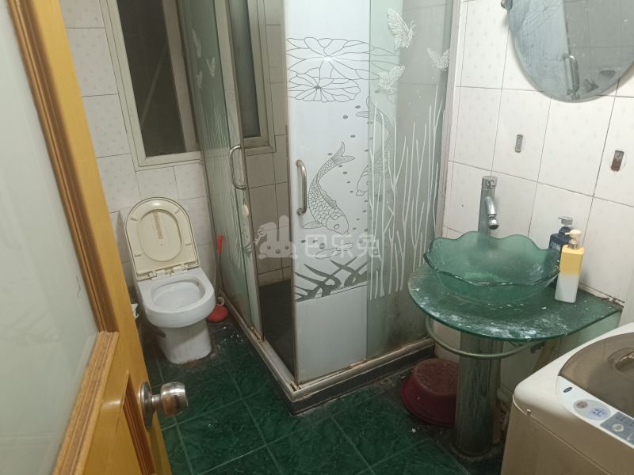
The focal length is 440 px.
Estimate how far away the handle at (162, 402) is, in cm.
68.7
